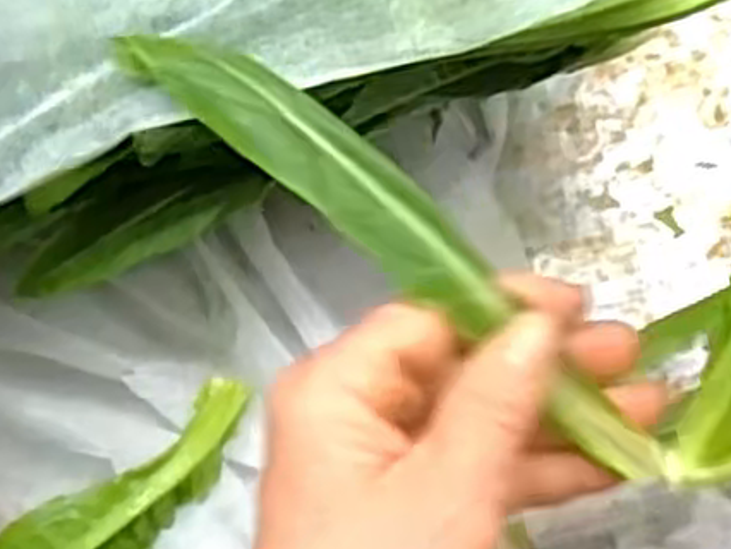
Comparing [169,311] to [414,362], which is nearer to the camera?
[414,362]

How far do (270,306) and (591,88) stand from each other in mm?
161

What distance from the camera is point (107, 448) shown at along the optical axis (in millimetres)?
422

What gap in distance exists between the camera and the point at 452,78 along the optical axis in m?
0.372

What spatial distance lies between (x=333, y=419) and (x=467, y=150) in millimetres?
206

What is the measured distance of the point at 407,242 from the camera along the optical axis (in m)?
0.313

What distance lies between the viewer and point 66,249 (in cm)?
39.8

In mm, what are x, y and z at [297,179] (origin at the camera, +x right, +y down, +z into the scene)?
(-18, -25, 307)

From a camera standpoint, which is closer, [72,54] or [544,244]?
[72,54]

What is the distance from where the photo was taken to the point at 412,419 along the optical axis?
1.019 ft

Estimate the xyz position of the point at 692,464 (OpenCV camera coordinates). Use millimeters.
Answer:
(89, 52, 338)

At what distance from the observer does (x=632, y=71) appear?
1.615 feet

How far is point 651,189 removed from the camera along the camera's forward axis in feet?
1.588

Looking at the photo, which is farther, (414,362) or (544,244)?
(544,244)

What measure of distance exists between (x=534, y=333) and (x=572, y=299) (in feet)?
0.054

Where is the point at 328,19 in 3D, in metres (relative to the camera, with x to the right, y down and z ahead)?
(-0.010, -0.069, 0.320)

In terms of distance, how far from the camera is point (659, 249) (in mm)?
478

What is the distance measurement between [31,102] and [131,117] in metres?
0.030

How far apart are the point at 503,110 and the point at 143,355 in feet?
0.577

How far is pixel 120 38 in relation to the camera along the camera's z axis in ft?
1.045

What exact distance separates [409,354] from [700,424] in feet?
0.285
